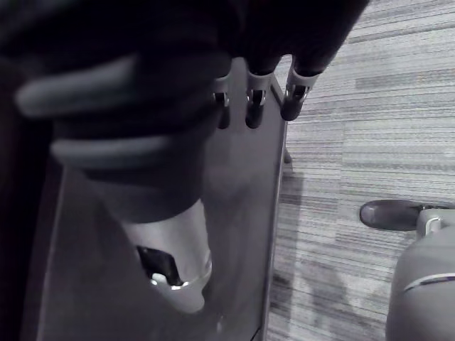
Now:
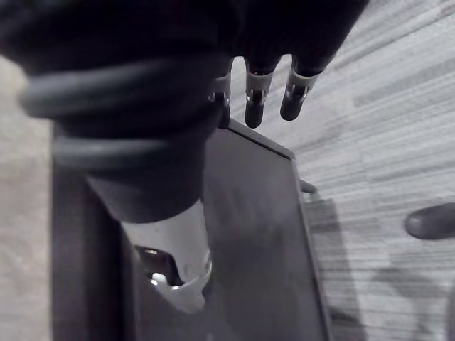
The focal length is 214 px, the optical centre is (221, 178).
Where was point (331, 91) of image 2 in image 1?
[338, 65]
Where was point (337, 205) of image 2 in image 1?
[305, 180]
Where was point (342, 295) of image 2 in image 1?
[283, 259]
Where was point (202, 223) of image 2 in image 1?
on the gripper
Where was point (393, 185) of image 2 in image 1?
[362, 173]
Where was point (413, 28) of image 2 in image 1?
[436, 26]
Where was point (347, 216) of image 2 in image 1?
[311, 192]
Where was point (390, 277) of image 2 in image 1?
[330, 252]
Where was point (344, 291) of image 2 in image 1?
[285, 257]
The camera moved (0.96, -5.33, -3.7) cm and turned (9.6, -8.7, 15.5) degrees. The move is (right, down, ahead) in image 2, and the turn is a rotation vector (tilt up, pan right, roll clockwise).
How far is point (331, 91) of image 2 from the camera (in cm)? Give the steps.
In image 1: (338, 65)
Lens distortion: small
With the camera's turn undone = (338, 65) rotated by (-9.6, 8.7, -15.5) degrees = (340, 69)
Shift in y = 69 - 91 = -22 px
Pixels from centre = 69 - 178 = -109 px
Depth = (focal length * move down - pixels from centre * move ahead) / shift = (214 * (-5.33) - (-109) * (-3.7)) / (-22) = (-1140.62 - 403.3) / (-22) = -1543.92 / (-22) = 70.2 cm
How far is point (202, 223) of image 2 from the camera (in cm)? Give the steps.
In image 1: it moves with the camera, so can't triangulate
Depth: about 7.9 cm
